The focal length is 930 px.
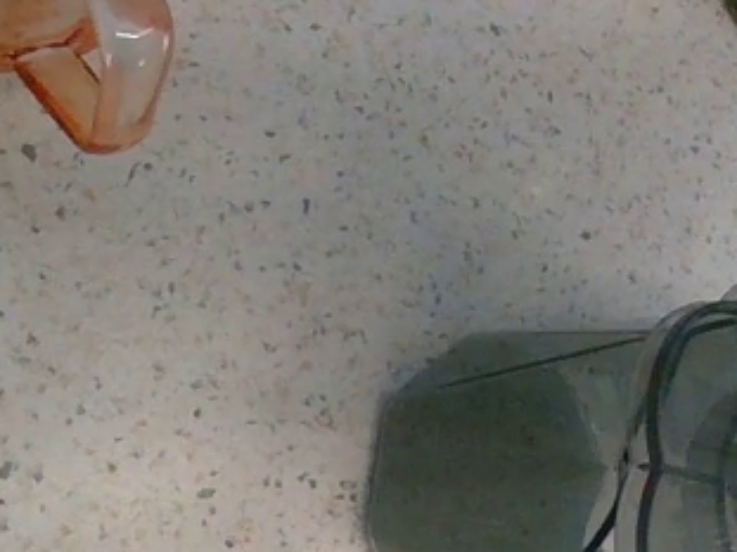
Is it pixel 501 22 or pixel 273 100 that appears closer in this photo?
pixel 273 100

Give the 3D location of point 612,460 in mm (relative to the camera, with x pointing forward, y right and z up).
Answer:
(175, 47, -36)

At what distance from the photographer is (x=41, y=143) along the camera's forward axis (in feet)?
0.739

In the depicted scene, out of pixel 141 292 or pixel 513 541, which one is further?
pixel 141 292

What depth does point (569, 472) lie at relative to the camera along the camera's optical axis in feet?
0.599

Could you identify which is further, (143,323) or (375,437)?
(375,437)

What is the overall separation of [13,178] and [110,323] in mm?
40

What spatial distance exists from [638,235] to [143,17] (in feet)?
0.692

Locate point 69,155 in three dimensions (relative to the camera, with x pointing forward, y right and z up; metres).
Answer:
(0.228, -0.072, 0.029)

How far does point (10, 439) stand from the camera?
209mm

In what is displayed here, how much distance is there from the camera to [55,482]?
212mm

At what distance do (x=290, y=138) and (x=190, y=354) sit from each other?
0.221 ft

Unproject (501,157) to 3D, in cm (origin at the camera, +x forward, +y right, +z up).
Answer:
(29.7, 4.3, 3.8)

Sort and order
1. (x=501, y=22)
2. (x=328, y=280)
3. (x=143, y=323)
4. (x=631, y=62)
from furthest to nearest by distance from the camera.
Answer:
(x=631, y=62) → (x=501, y=22) → (x=328, y=280) → (x=143, y=323)

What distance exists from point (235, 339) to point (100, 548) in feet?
0.199

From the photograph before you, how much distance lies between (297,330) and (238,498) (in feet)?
0.154

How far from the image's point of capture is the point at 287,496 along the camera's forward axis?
24.0 centimetres

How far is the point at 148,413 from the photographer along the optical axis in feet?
0.741

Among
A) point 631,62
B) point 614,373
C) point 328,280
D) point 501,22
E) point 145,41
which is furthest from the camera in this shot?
point 631,62

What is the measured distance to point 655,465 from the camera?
17.2 cm

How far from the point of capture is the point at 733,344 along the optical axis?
0.613ft

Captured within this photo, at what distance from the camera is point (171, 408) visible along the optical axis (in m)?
0.229

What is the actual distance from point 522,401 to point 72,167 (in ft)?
0.399
